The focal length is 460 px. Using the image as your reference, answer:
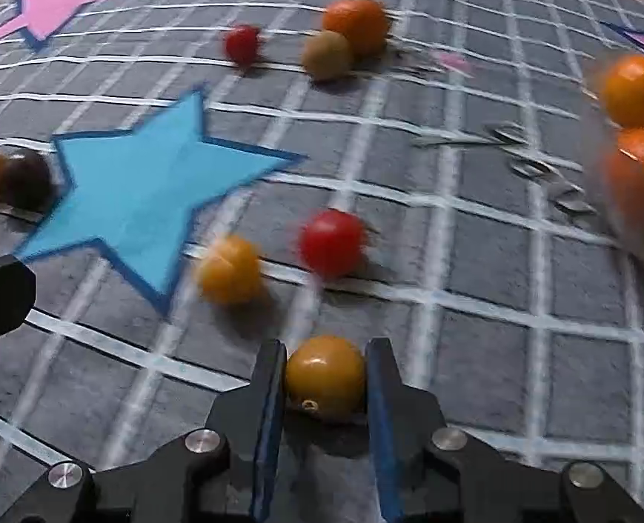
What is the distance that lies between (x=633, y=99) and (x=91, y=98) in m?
0.273

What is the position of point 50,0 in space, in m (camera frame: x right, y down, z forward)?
(-0.286, -0.270, 0.358)

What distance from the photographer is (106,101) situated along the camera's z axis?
0.224 m

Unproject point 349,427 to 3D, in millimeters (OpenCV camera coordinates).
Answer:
(8, 47, 122)

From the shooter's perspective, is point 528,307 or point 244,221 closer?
point 528,307

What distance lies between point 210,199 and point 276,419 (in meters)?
0.105

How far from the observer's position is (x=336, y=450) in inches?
4.65

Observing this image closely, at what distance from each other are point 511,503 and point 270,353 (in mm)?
69

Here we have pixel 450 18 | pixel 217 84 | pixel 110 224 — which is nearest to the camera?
pixel 110 224

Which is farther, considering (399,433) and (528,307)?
(528,307)

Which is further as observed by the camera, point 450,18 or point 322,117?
point 450,18

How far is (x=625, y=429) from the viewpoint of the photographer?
114 millimetres

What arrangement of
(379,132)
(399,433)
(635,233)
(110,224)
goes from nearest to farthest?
(399,433)
(635,233)
(110,224)
(379,132)

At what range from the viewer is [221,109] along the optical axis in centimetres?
21.0

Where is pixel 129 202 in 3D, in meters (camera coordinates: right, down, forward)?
(-0.080, -0.024, 0.176)

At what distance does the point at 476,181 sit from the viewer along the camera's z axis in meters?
0.177

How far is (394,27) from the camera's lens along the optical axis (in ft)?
0.844

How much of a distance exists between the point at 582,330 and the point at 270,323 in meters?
0.105

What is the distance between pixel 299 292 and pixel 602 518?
0.113m

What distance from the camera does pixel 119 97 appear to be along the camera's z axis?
22.4 cm

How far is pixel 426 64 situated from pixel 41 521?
25.4cm

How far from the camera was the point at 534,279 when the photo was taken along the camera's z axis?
14.9 centimetres

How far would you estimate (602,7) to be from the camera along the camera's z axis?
30.6 centimetres
